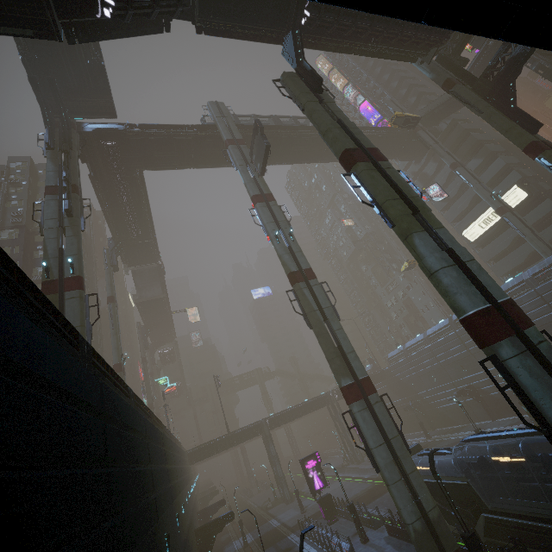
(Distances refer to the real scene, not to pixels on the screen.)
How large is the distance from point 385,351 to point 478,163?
47116 millimetres

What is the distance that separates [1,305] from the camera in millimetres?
3250

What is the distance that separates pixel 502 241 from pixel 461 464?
127 ft

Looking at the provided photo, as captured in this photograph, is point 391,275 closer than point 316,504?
No

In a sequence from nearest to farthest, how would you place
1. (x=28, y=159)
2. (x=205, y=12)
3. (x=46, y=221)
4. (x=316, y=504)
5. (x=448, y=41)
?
(x=205, y=12)
(x=46, y=221)
(x=448, y=41)
(x=316, y=504)
(x=28, y=159)

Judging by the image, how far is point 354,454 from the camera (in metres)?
49.3

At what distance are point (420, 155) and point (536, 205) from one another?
1935 centimetres

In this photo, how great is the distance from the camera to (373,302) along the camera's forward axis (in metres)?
78.0

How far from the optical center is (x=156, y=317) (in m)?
58.2

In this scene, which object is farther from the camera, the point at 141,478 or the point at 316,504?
the point at 316,504

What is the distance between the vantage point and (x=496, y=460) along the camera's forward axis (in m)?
13.8

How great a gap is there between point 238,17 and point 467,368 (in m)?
47.8

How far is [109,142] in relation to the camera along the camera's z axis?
2953cm

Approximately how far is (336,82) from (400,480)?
265ft

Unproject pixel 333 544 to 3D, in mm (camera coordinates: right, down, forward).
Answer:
(4595, 21522, 22109)

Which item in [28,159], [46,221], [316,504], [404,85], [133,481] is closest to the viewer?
[133,481]

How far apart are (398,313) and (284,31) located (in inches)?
2549

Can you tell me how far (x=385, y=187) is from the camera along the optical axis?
12148mm

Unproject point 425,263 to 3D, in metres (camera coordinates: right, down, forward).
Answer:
(5.63, -0.47, 10.39)

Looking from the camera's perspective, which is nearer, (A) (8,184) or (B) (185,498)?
(B) (185,498)

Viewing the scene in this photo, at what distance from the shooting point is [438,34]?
19.5m

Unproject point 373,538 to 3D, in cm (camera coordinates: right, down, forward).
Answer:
(758, 2032, 2136)

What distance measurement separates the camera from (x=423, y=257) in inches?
413
